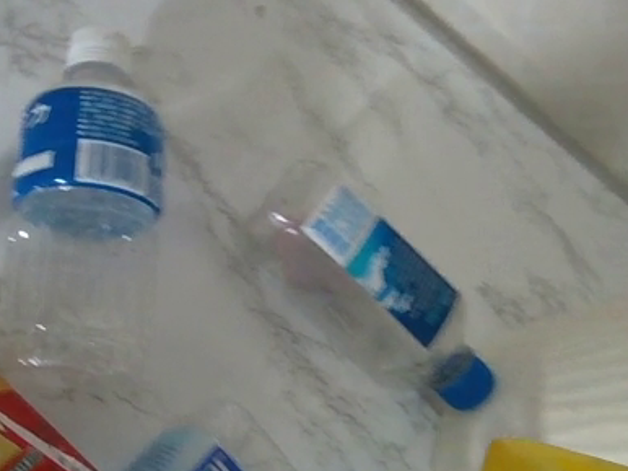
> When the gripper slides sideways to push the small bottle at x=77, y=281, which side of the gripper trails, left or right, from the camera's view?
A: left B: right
B
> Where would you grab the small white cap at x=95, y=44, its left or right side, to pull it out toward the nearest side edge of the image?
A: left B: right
A
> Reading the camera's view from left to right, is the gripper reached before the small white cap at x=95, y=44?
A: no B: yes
A
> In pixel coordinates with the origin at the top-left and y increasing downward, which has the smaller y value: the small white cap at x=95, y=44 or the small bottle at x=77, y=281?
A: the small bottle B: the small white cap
B
